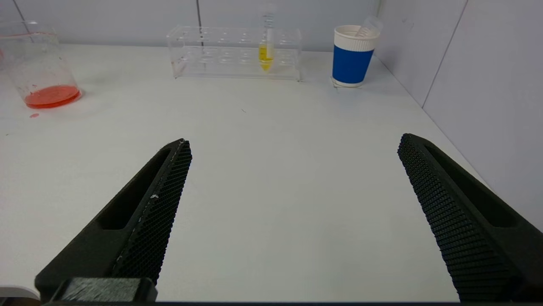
<question>Looking at this photo, what's the depth of the spot at pixel <483, 286>? [mm] No need to be exact. Answer in JSON.</question>
<answer>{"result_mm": 73}</answer>
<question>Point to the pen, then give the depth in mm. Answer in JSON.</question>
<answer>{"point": null, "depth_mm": null}</answer>
<question>Locate a yellow tube with one point. Answer in JSON.</question>
<answer>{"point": [266, 53]}</answer>
